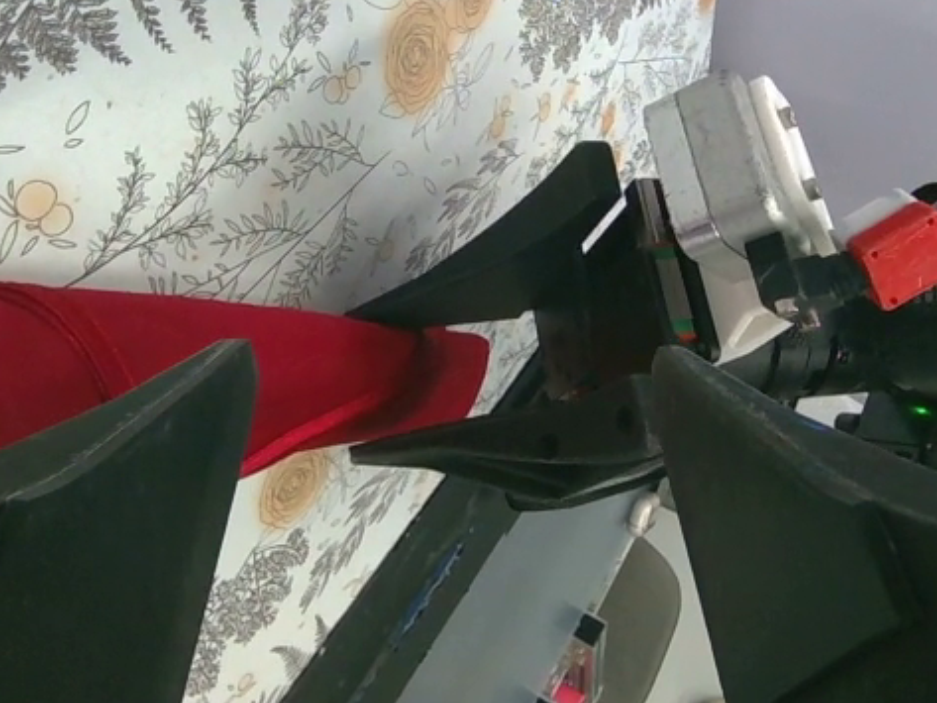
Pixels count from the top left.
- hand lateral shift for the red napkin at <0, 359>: 93 millimetres to the left
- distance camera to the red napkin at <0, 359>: 159 millimetres
